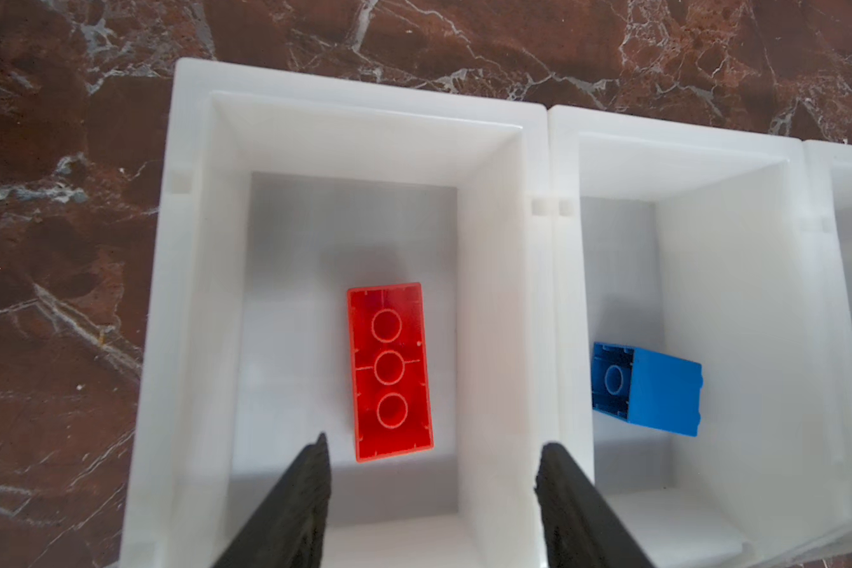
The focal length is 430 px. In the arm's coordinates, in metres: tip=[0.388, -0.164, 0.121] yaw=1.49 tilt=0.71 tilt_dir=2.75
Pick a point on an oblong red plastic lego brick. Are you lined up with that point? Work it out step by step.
Oblong red plastic lego brick: pixel (391, 399)
Spot straight below the gripper: (376, 402)
Error right in the picture ≈ 0.007 m
Error up in the picture ≈ 0.001 m
Picture right, in the arm's axes = (cos(yaw), sin(yaw)) = (cos(1.49), sin(1.49)) = (0.081, 0.997)
Picture up, in the arm's axes = (-sin(yaw), cos(yaw)) = (-0.997, 0.081)
Move = error right × picture right + error up × picture up = 0.007 × (0.081, 0.997) + 0.001 × (-0.997, 0.081) = (0.000, 0.007) m
New position = tip + move = (0.388, -0.164) + (0.000, 0.007) = (0.388, -0.157) m
Length of the move = √(0.000² + 0.007²) = 0.007 m
Lined up (within 0.02 m)? 0.007 < 0.02, so yes
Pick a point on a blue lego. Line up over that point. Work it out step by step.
Blue lego: pixel (646, 386)
Spot straight below the gripper: (376, 402)
Error right in the picture ≈ 0.122 m
Error up in the picture ≈ 0.002 m
Picture right, in the arm's axes = (cos(yaw), sin(yaw)) = (cos(1.49), sin(1.49)) = (0.081, 0.997)
Picture up, in the arm's axes = (-sin(yaw), cos(yaw)) = (-0.997, 0.081)
Move = error right × picture right + error up × picture up = 0.122 × (0.081, 0.997) + 0.002 × (-0.997, 0.081) = (0.008, 0.122) m
New position = tip + move = (0.388, -0.164) + (0.008, 0.122) = (0.396, -0.042) m
Length of the move = √(0.008² + 0.122²) = 0.122 m
Lined up already (within 0.02 m)? 0.122 ≥ 0.02, so no
